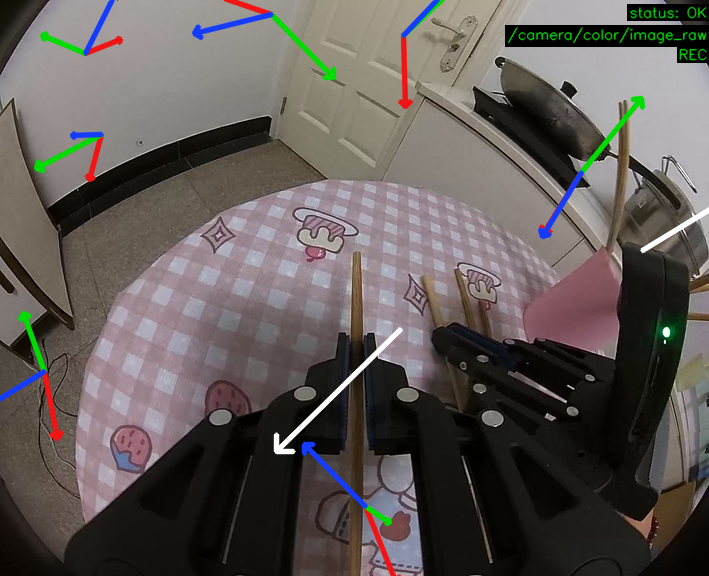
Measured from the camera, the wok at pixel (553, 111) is 0.35m away.
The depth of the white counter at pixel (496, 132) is 0.38m.
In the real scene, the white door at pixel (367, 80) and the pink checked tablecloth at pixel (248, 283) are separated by 1.13m, point to point.
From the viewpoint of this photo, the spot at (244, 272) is 0.17m away.
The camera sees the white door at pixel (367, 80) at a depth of 0.94m.
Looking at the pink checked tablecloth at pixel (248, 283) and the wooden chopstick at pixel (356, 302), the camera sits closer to the wooden chopstick.
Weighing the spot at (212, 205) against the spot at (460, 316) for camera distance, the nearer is the spot at (460, 316).
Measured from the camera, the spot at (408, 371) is 0.17m away.
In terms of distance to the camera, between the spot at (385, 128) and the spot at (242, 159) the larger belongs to the spot at (242, 159).
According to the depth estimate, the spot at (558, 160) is 0.35m from the camera.
